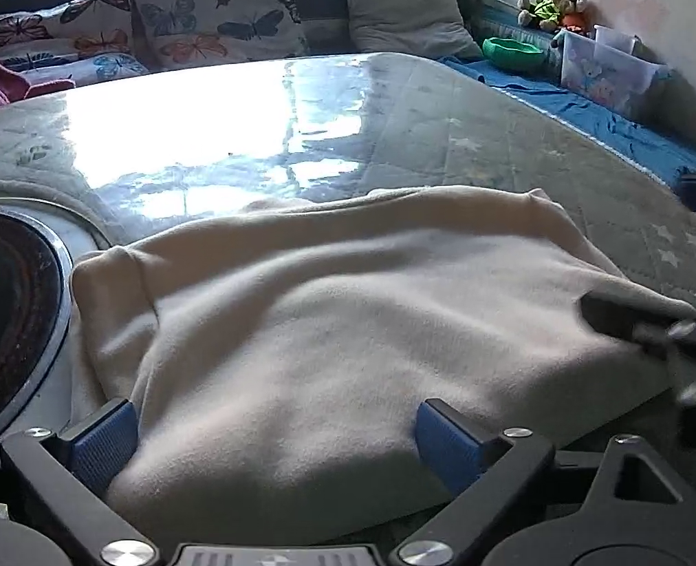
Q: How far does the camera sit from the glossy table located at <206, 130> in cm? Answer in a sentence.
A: The depth of the glossy table located at <206, 130> is 39.2 centimeters.
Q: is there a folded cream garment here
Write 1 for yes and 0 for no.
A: 1
